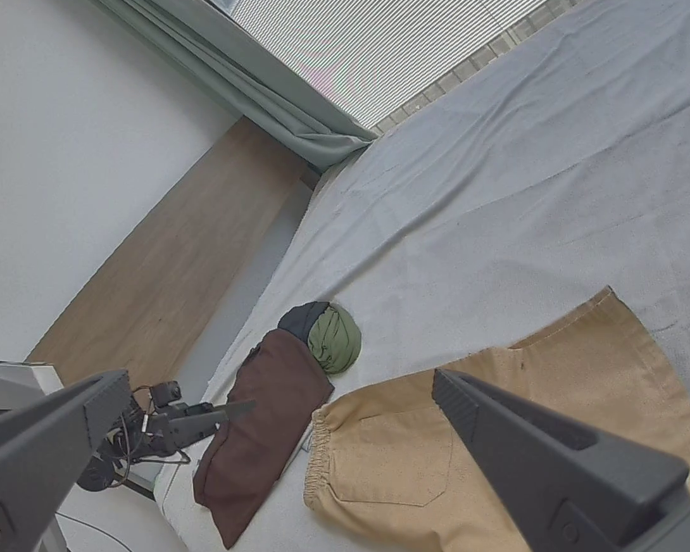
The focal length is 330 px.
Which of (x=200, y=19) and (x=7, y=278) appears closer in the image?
(x=7, y=278)

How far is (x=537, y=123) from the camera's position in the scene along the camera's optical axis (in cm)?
60.1

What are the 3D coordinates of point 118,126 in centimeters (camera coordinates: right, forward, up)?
(-87.0, 98.2, 55.7)

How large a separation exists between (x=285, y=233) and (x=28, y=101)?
1.192 m

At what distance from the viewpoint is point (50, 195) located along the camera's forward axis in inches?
31.02

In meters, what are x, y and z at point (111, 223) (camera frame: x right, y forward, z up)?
(-0.787, 0.925, 0.152)

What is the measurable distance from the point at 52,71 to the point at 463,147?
1529 mm

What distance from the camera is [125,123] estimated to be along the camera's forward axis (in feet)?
3.284

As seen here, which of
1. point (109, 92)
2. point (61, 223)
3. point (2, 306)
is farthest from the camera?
point (109, 92)

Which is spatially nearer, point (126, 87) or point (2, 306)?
point (2, 306)

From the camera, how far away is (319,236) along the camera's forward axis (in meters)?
1.086

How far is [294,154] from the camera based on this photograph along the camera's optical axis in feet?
4.854

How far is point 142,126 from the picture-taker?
1.047 meters

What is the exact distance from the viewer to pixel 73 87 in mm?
862

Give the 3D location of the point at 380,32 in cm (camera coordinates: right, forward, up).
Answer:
(16.9, 100.7, 87.5)

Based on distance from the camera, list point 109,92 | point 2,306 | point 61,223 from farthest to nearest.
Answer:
1. point 109,92
2. point 61,223
3. point 2,306

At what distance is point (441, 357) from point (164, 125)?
1304 mm

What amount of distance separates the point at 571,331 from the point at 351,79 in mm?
1205

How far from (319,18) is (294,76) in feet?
0.843

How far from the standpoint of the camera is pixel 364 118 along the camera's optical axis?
1.311 m

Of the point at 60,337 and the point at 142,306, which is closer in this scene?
the point at 60,337

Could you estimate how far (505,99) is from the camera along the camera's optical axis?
2.425 ft

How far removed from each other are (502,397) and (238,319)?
1.148 m
